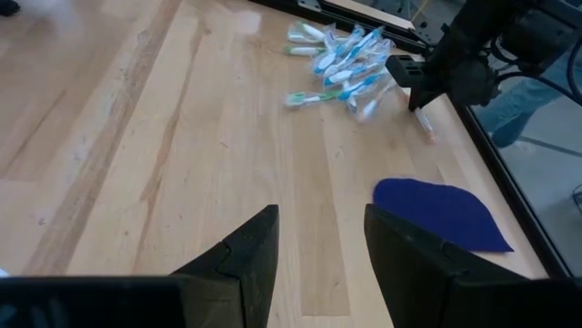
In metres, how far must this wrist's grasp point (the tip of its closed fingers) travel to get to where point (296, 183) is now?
0.230

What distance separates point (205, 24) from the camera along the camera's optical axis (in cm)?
47.4

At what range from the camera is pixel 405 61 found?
439mm

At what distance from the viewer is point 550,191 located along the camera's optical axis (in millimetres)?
2132

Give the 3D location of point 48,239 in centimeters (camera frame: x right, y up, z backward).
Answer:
(-19.0, -5.8, -22.6)

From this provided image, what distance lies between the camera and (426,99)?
49.0cm

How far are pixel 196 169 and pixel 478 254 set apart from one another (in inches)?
13.87

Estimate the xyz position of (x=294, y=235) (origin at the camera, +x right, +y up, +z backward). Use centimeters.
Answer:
(0.2, -7.1, -29.7)

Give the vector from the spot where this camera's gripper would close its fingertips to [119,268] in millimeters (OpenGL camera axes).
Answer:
(-147, -63, -121)

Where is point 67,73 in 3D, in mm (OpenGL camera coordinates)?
(-253, 103, -327)

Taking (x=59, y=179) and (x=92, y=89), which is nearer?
(x=59, y=179)

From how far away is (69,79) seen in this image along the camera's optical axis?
0.322 m

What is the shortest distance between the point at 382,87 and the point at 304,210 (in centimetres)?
32.3

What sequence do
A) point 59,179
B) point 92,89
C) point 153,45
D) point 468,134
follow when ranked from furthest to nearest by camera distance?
point 468,134 > point 153,45 > point 92,89 > point 59,179

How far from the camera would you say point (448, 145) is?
0.491 metres

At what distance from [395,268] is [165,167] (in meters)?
0.268

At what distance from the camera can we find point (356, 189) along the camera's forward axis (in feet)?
1.190

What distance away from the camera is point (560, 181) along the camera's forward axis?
2.256 meters

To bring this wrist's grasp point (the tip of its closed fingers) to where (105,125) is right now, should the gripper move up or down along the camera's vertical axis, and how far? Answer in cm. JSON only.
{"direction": "up", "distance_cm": 6.0}

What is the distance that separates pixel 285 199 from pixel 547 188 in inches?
103.63

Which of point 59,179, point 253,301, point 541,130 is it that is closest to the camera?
point 253,301

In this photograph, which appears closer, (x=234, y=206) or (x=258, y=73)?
(x=234, y=206)

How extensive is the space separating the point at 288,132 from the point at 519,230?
1.179 ft

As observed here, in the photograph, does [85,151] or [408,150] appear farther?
[408,150]

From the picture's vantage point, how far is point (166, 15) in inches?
17.81

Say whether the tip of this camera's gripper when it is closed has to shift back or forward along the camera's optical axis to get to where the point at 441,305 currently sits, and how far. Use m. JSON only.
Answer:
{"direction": "back", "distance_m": 0.049}

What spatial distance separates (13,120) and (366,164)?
1.262 ft
